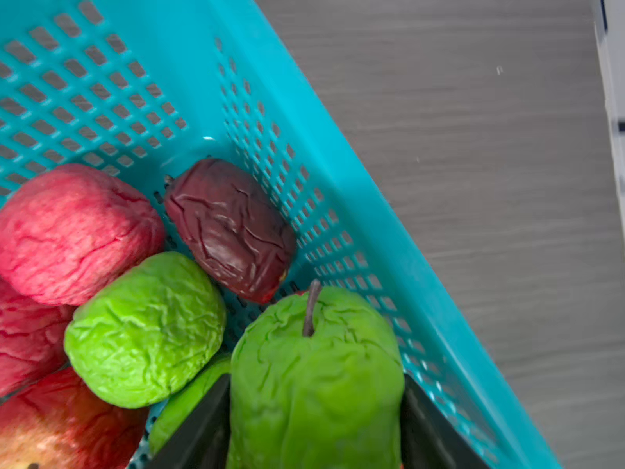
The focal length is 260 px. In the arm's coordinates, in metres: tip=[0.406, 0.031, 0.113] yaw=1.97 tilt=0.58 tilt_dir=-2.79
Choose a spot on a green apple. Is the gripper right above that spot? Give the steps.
Green apple: at (318, 382)
Where the gripper would land: (323, 385)
Offset right in the image ≈ -0.003 m
Offset up in the image ≈ 0.011 m
Image right, in the arm's axes = (cos(yaw), sin(yaw)) = (cos(1.97), sin(1.97)) = (-0.389, 0.921)
Image up, in the arm's axes = (-sin(yaw), cos(yaw)) = (-0.921, -0.389)
Move = offset right × image right + offset up × image up = -0.003 × (-0.389, 0.921) + 0.011 × (-0.921, -0.389) = (-0.009, -0.007) m
Target = tip + move = (0.406, 0.031) + (-0.009, -0.007) = (0.397, 0.024) m
Distance to move = √((-0.009)² + (-0.007)²) = 0.011 m
Lined up (within 0.02 m)? 0.011 < 0.02, so yes
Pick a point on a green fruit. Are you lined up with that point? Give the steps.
Green fruit: at (143, 336)
Where the gripper would land: (323, 385)
Offset right in the image ≈ -0.083 m
Offset up in the image ≈ 0.010 m
Image right, in the arm's axes = (cos(yaw), sin(yaw)) = (cos(1.97), sin(1.97)) = (-0.389, 0.921)
Image up, in the arm's axes = (-sin(yaw), cos(yaw)) = (-0.921, -0.389)
Move = offset right × image right + offset up × image up = -0.083 × (-0.389, 0.921) + 0.010 × (-0.921, -0.389) = (0.023, -0.080) m
Target = tip + move = (0.406, 0.031) + (0.023, -0.080) = (0.429, -0.049) m
Distance to move = √(0.023² + (-0.080)²) = 0.083 m
Lined up (within 0.02 m)? 0.083 ≥ 0.02, so no
